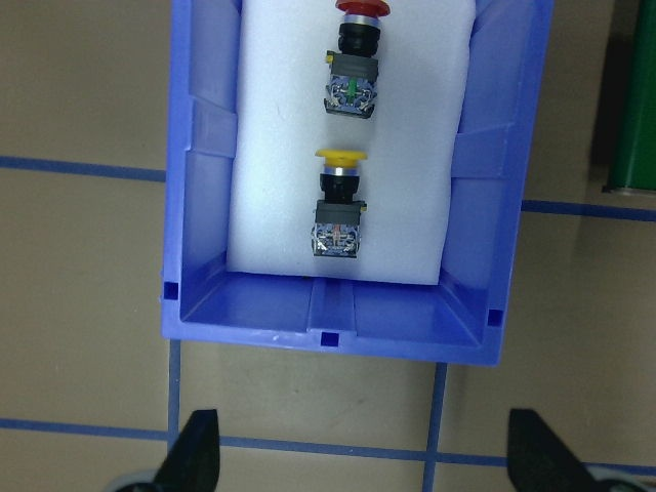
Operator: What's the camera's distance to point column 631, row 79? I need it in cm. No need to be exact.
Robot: 33cm.
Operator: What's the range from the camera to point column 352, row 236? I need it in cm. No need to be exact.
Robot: The camera is 35cm from point column 352, row 236.
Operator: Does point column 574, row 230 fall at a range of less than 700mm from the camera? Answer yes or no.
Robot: Yes.
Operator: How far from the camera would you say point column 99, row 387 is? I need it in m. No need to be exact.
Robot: Looks like 0.43m.
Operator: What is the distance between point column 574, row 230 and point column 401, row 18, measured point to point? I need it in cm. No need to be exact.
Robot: Best guess: 23cm.
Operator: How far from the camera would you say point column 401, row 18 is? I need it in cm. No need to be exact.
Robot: Around 35cm.
